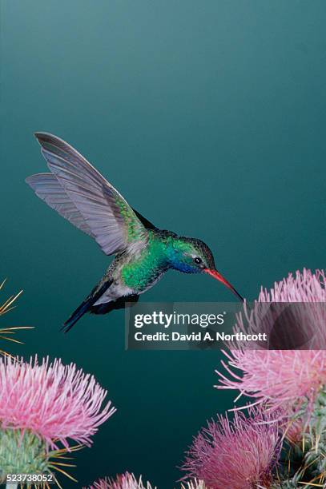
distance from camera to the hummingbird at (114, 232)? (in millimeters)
349 millimeters, roughly.
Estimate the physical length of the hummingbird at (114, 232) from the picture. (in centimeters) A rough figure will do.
About 11 centimeters.
